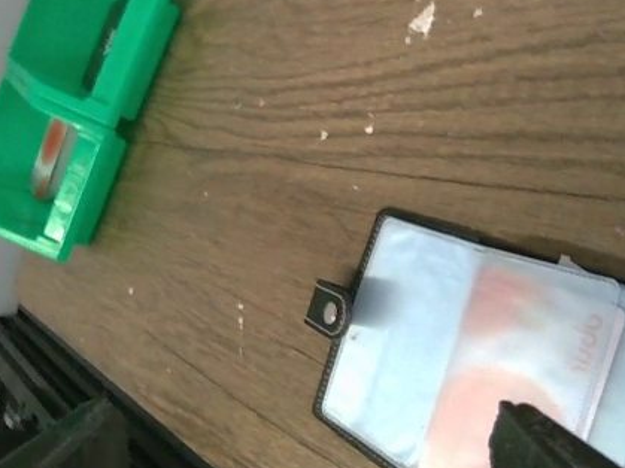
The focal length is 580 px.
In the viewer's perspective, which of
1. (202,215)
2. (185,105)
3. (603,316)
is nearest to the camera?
(603,316)

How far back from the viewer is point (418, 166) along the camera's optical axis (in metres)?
0.27

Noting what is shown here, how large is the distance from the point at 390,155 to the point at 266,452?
16.4 cm

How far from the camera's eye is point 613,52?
21.4cm

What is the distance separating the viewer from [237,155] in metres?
0.38

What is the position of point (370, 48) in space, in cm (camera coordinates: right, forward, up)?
(3.1, 30.7, 9.8)

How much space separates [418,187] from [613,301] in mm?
103

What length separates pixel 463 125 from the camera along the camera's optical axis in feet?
0.84

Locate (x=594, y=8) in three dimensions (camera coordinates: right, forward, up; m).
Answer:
(0.109, 0.223, 0.087)

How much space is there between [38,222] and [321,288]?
1.156 feet

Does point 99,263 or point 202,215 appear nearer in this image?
point 202,215

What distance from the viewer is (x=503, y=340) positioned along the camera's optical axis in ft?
0.68

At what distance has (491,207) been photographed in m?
0.24

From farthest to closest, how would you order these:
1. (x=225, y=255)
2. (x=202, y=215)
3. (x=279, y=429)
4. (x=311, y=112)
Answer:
(x=202, y=215)
(x=225, y=255)
(x=311, y=112)
(x=279, y=429)

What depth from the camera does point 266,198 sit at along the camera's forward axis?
1.133 ft

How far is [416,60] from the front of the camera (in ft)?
0.93

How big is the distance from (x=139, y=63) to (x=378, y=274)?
30.4 cm

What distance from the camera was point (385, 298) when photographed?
0.25m

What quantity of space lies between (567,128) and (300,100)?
16.4cm

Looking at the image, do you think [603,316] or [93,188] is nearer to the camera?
[603,316]

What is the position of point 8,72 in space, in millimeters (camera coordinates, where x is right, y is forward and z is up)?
(-287, 537, 152)

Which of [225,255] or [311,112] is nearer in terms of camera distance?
[311,112]

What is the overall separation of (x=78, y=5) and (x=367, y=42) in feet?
1.26
